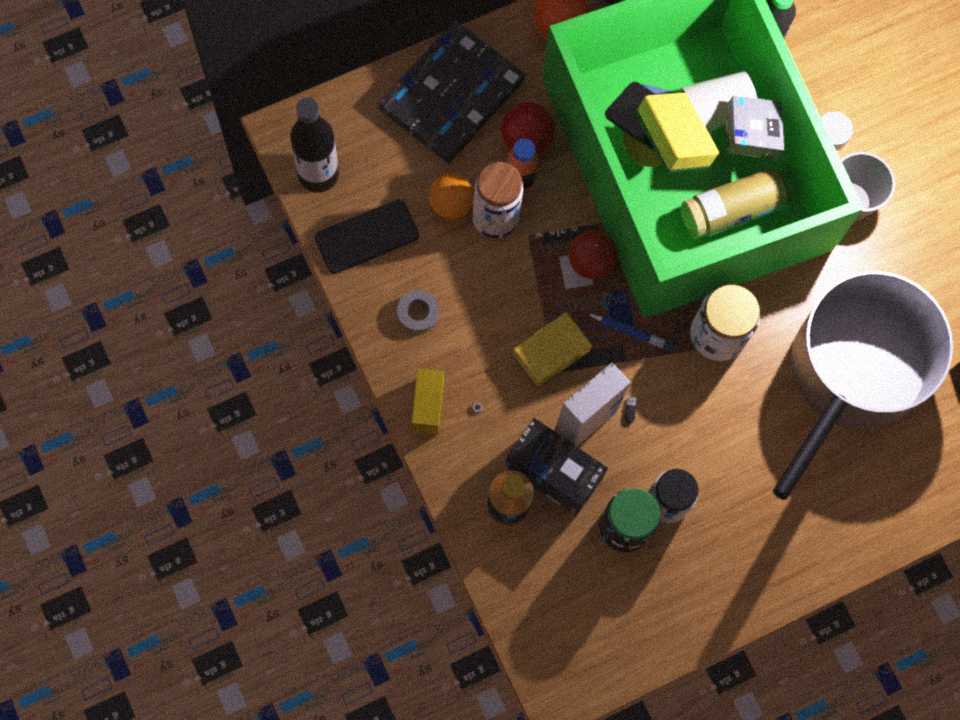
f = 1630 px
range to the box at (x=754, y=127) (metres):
2.29
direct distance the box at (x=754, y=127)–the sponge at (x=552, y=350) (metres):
0.42
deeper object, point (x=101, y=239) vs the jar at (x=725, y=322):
point (x=101, y=239)
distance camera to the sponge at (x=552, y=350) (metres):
2.29
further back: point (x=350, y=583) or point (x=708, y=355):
point (x=350, y=583)
